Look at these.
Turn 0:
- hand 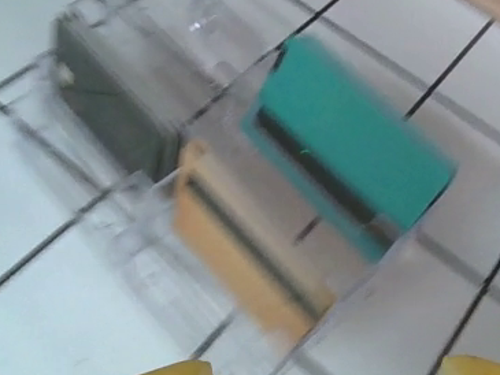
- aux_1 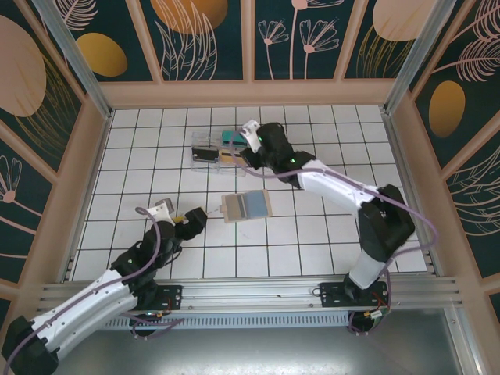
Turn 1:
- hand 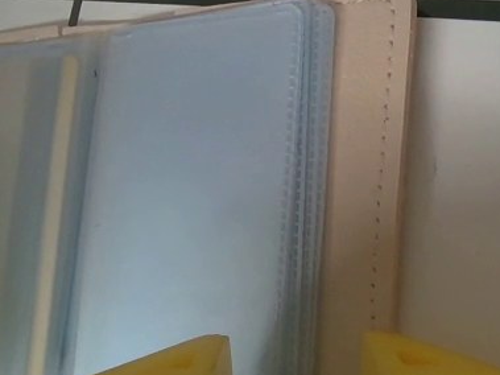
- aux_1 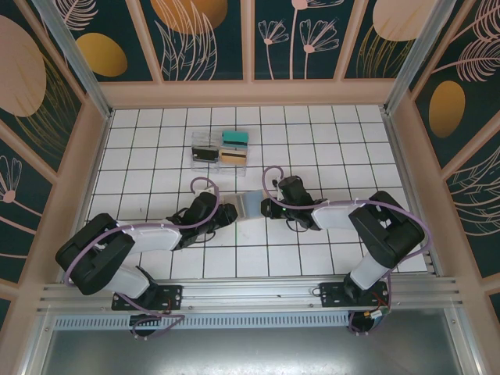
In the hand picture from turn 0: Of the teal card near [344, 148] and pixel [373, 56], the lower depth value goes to the teal card near [344, 148].
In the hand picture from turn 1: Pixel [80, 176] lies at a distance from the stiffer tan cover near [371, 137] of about 7.4 cm.
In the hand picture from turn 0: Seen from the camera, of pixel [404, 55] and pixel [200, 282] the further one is pixel [404, 55].
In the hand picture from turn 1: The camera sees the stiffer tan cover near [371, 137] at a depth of 9.5 cm.
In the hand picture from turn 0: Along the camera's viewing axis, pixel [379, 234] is 21.5 cm out.
